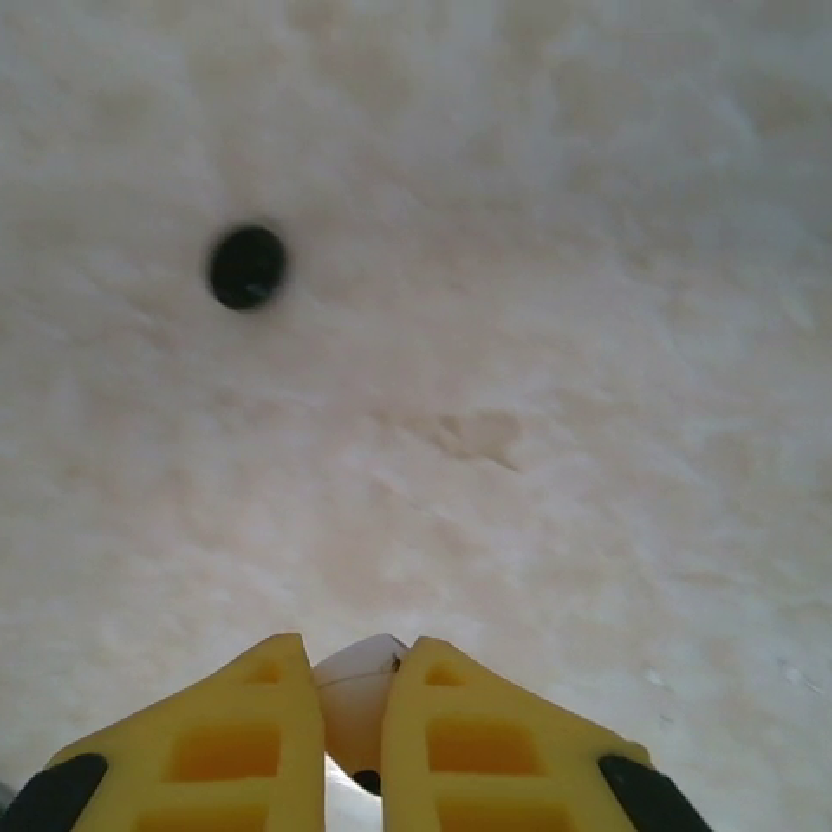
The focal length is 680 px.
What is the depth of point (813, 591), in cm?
27.1
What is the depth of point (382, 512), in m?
0.345
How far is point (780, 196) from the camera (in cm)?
29.6
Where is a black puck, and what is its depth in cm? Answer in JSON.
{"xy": [250, 255], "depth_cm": 37.6}
